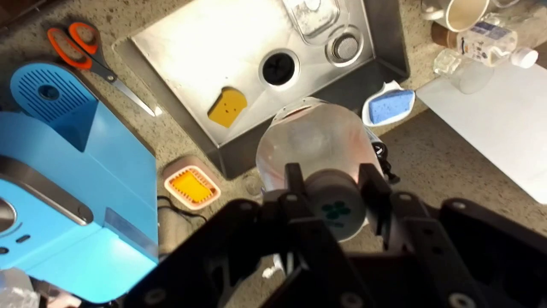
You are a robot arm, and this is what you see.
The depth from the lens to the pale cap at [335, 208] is 15.2 cm.
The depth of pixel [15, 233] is 32.4 cm.
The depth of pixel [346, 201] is 15.1 cm.
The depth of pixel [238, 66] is 77.4 cm.
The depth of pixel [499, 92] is 73.0 cm.
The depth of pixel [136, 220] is 44.4 cm.
